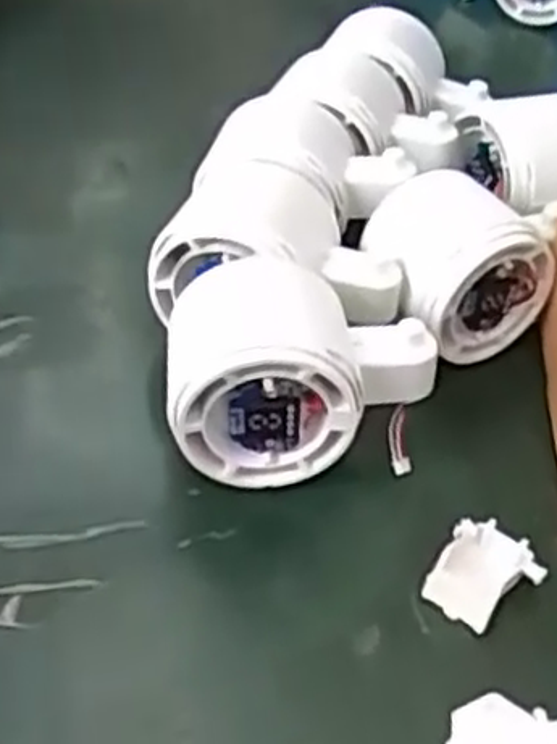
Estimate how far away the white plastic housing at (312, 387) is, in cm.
35.4
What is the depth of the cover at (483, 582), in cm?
33.0
